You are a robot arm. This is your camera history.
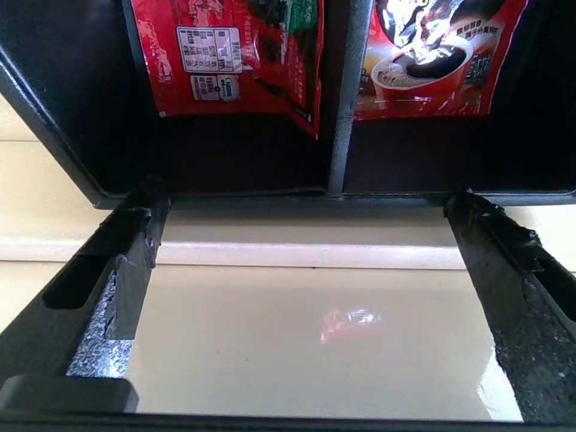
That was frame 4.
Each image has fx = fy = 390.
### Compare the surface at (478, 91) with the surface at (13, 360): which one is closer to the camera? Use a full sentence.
Depth-wise, of the surface at (478, 91) and the surface at (13, 360), the nearer is the surface at (13, 360).

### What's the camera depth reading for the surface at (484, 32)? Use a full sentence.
Seen from the camera, the surface at (484, 32) lies at a depth of 16.3 cm.

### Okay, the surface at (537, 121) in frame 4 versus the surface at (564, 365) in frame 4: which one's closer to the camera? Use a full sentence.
Between the surface at (537, 121) in frame 4 and the surface at (564, 365) in frame 4, the one more in the foreground is the surface at (564, 365) in frame 4.

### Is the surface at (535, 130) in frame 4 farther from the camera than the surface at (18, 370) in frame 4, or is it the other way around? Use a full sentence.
Looking at the surface at (535, 130) in frame 4 and the surface at (18, 370) in frame 4, the one further back is the surface at (535, 130) in frame 4.

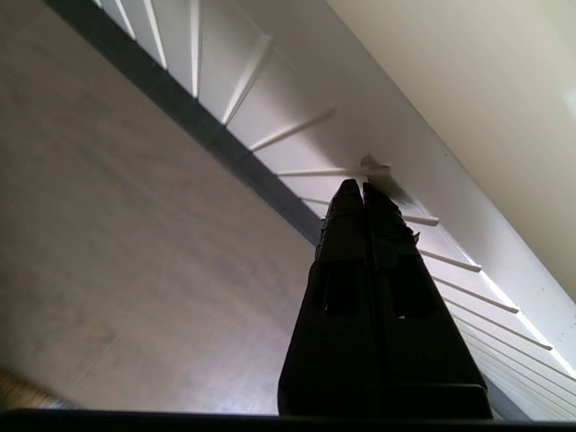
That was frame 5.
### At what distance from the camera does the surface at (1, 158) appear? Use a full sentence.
Relative to the camera, the surface at (1, 158) sits at a depth of 43.9 cm.

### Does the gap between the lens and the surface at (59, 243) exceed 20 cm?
Yes

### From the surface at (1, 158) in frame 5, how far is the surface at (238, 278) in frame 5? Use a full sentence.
The vector from the surface at (1, 158) in frame 5 to the surface at (238, 278) in frame 5 has a length of 28.7 cm.

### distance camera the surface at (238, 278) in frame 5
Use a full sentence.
Looking through the camera, the surface at (238, 278) in frame 5 is about 50.4 cm away.

